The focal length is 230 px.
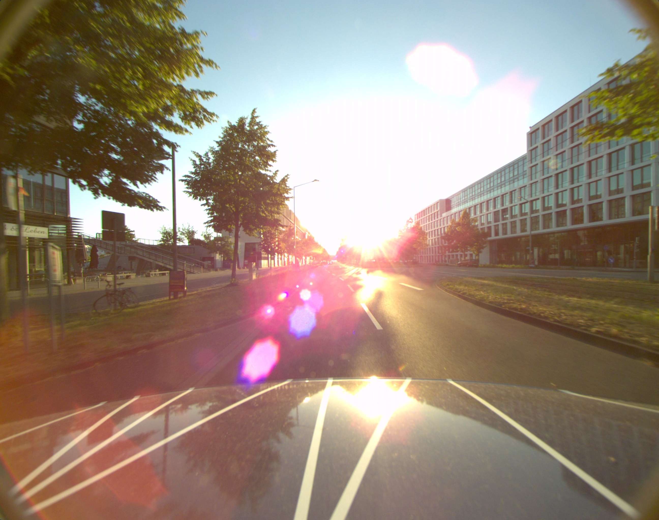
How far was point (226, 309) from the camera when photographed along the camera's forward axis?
7520 mm

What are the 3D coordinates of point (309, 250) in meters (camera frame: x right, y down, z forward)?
(-4.62, -2.56, 49.95)

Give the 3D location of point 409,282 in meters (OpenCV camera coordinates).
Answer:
(5.06, 1.27, 14.91)

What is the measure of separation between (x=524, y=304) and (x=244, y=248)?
62.9 m

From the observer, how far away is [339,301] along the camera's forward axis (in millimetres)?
9414

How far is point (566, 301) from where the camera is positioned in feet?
25.6

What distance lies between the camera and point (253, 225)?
1327cm

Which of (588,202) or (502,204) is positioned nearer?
(588,202)

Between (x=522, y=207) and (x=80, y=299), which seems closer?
(x=80, y=299)

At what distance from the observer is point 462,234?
46840 millimetres

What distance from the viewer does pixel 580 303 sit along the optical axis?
742cm

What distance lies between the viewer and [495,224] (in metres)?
58.0

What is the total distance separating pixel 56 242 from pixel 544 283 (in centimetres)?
3010

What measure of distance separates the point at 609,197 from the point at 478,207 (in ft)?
105

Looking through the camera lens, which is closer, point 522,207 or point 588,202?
point 588,202

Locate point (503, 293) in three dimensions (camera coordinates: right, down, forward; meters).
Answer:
(6.37, 1.13, 8.52)

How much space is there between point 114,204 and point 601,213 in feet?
180

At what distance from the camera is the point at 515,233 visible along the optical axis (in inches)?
2014

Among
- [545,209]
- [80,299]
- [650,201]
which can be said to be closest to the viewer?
[80,299]

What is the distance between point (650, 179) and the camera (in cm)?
2922

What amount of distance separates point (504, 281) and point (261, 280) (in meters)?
15.9

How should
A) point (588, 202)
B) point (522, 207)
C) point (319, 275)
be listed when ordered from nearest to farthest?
point (319, 275)
point (588, 202)
point (522, 207)

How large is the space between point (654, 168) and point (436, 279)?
37328mm
